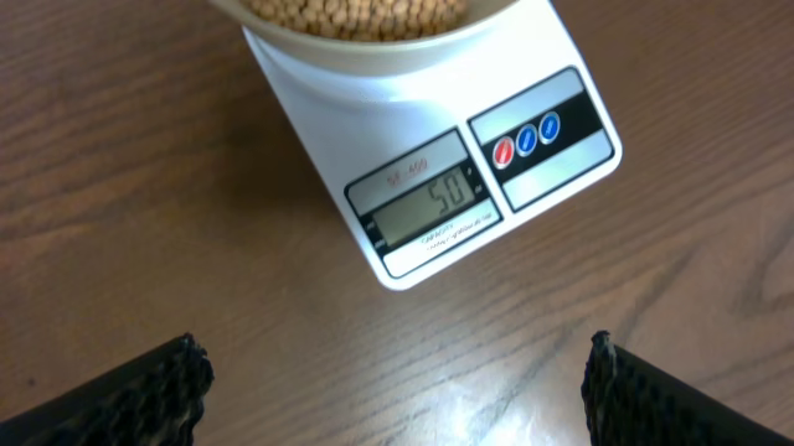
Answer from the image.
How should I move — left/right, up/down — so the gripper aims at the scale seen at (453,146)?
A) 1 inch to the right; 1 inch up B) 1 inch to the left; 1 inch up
A
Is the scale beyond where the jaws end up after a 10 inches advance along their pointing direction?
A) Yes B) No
B
